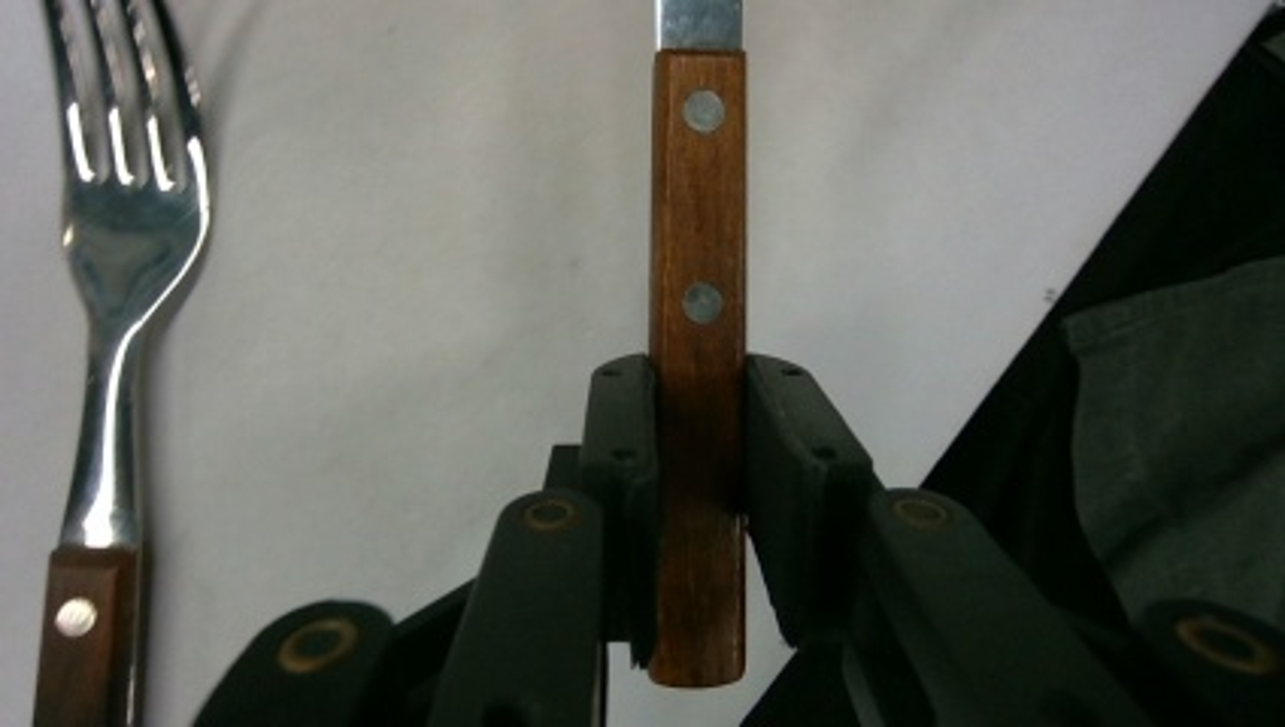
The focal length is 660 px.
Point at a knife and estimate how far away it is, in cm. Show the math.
Pixel: (698, 349)
Edges: (650, 343), (744, 343)
Span in the image = 744 - 650 = 94 px
Actual span ≈ 1.2 cm
Depth = focal length * actual span / span in the image = 660 * 1.2 / 94 = 8.4 cm
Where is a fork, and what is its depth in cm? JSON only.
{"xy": [116, 304], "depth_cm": 11.9}
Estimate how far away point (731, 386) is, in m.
0.087
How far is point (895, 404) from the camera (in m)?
0.143
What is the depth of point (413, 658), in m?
0.060
